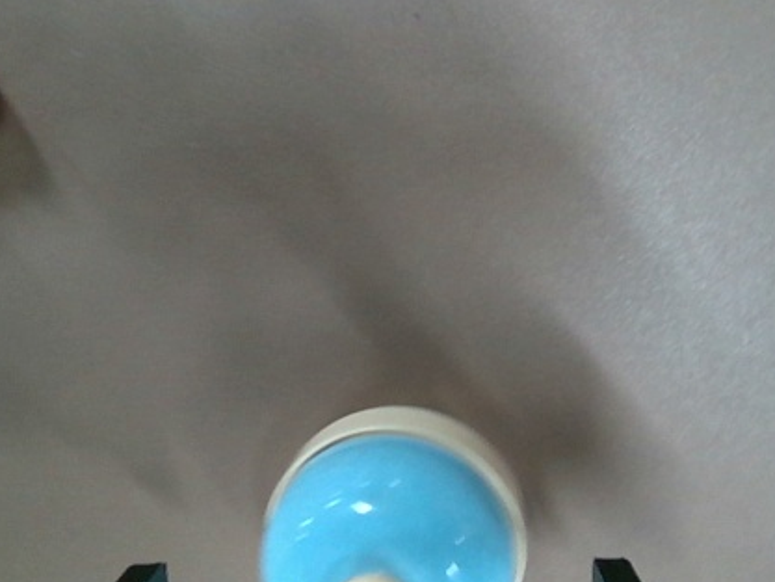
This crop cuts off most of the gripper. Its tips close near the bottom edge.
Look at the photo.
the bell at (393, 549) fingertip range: 0.024 metres
